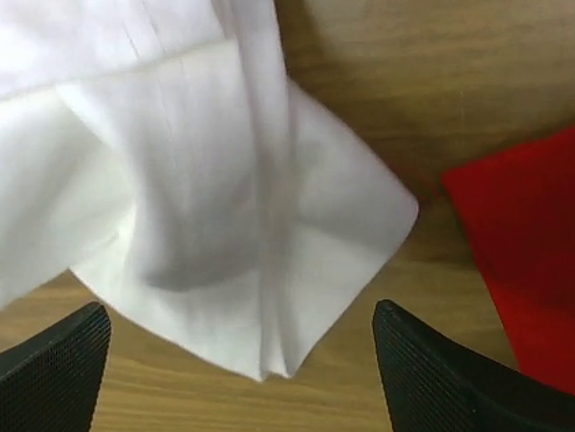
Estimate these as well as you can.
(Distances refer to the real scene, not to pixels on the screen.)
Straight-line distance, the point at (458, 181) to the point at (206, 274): 3.0 inches.
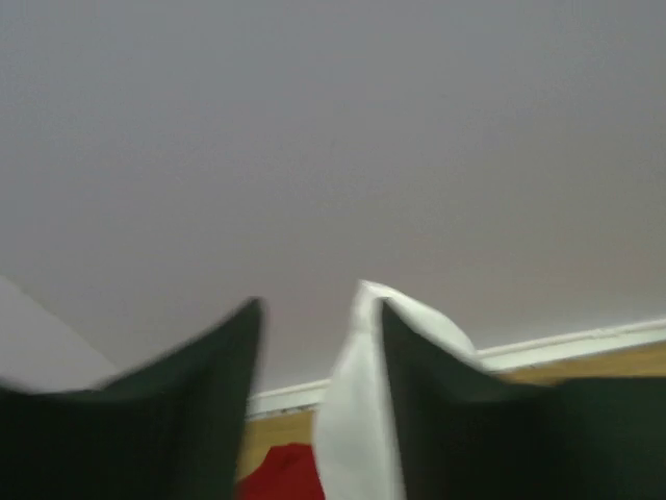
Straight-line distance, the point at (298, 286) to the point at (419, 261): 5.2 inches.
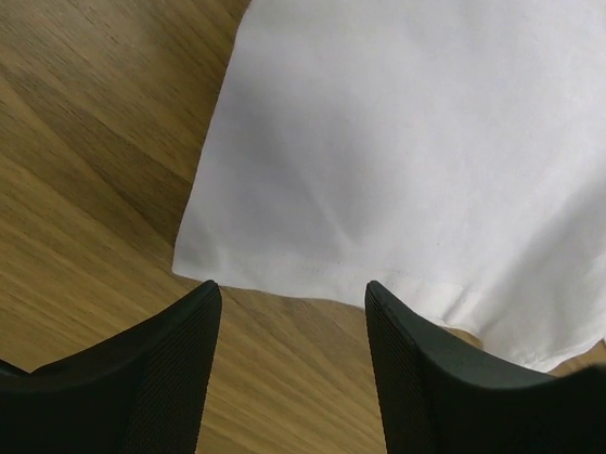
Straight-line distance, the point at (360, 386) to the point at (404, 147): 5.1 inches.
